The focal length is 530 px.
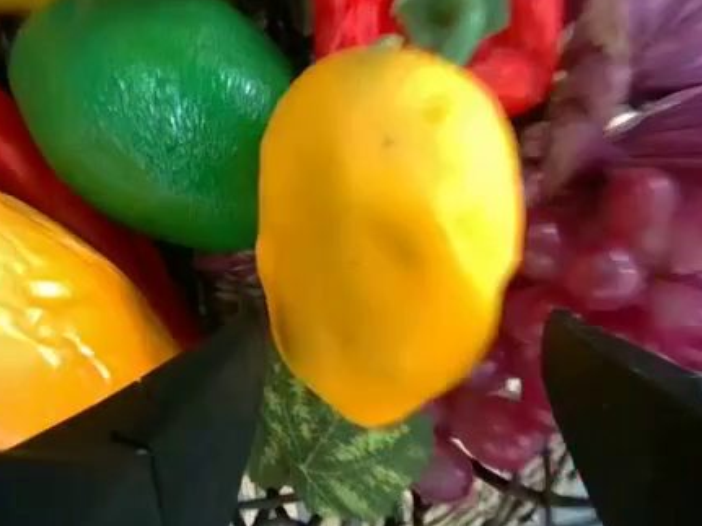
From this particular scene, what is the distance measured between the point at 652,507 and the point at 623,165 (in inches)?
3.26

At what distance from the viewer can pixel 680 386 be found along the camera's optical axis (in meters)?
0.072

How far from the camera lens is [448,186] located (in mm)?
92

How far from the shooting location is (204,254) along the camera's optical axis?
0.155m

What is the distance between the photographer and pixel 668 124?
0.127 metres

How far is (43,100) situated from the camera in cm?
12.5

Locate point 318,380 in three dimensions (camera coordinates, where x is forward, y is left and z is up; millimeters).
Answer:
(113, 7, -25)

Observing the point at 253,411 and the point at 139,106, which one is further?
the point at 139,106

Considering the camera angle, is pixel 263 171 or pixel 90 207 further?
pixel 90 207

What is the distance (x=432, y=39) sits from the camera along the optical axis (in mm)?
119

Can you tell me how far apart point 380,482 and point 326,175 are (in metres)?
0.084

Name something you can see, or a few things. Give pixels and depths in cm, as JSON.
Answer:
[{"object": "yellow lemon-like fruit", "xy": [385, 228], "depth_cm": 9.5}, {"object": "grapes", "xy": [613, 254], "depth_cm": 11.9}]

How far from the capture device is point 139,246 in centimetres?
14.9

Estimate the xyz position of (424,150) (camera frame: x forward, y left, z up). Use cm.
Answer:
(9.3, -1.3, 2.0)

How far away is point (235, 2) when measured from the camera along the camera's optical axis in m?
0.132

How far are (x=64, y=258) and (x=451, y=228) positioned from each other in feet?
0.284

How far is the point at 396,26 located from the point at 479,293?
0.065 metres

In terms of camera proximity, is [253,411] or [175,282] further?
[175,282]
